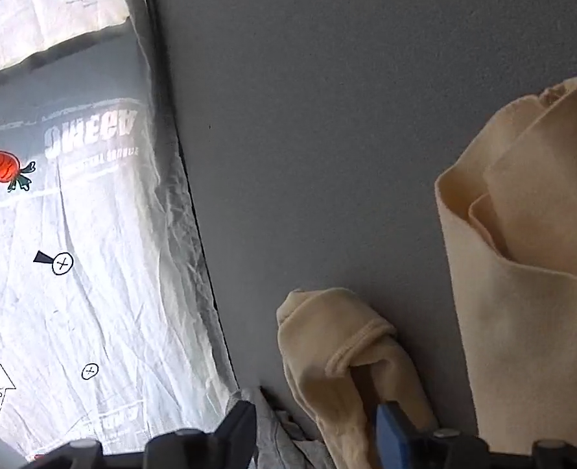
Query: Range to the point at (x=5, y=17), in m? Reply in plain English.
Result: The camera is separated from the point at (x=5, y=17) by 0.284 m.
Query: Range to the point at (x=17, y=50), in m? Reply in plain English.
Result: The camera is separated from the point at (x=17, y=50) by 0.305 m.
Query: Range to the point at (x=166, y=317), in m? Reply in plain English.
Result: The camera is separated from the point at (x=166, y=317) by 0.596 m.
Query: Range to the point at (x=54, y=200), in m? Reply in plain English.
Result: The camera is separated from the point at (x=54, y=200) by 0.406 m.
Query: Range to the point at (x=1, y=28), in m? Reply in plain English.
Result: The camera is separated from the point at (x=1, y=28) by 0.287 m.
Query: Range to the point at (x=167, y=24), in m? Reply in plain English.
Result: The camera is separated from the point at (x=167, y=24) by 0.361 m.
